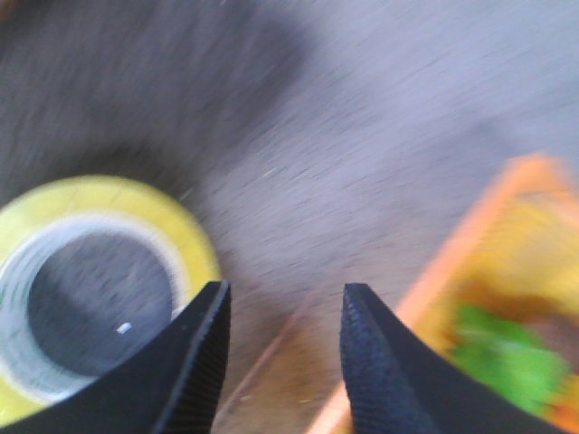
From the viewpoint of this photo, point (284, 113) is 28.1 centimeters away.
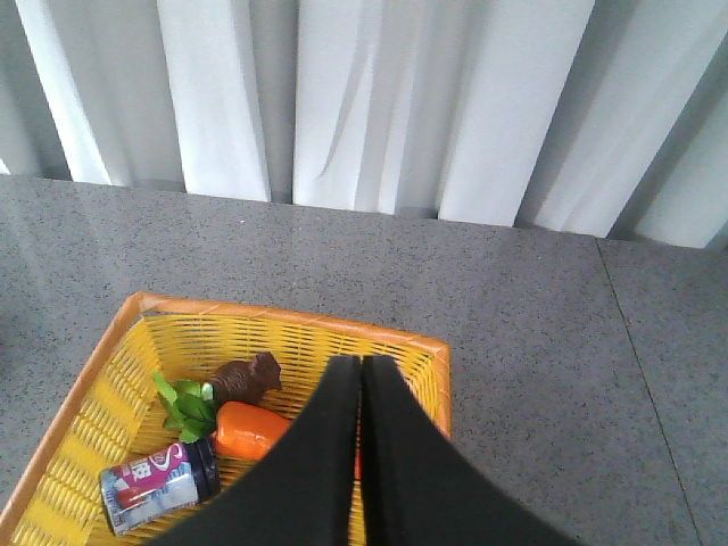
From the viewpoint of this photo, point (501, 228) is 70.6 centimeters away.
